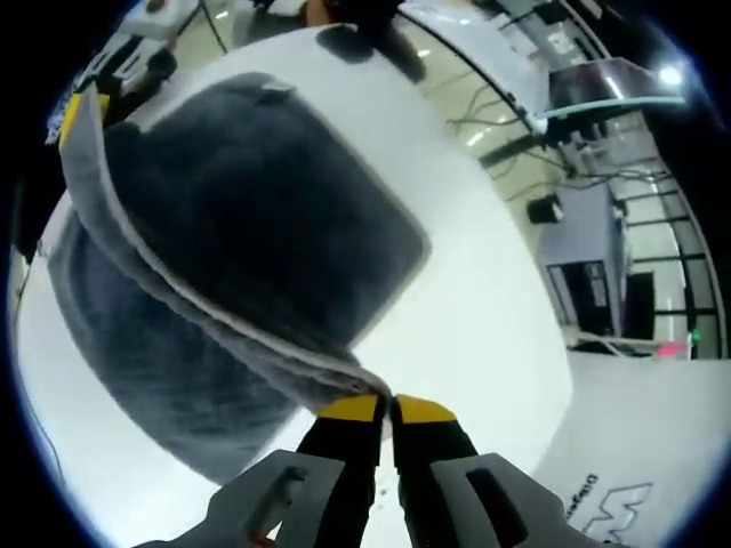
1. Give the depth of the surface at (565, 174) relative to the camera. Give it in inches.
77.3 inches
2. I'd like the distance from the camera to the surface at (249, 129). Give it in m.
0.177 meters
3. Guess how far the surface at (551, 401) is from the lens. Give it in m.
0.470 meters
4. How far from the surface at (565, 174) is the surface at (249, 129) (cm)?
309.6 centimeters
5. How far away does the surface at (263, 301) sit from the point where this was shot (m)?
0.178 meters
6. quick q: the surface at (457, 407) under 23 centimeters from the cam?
No
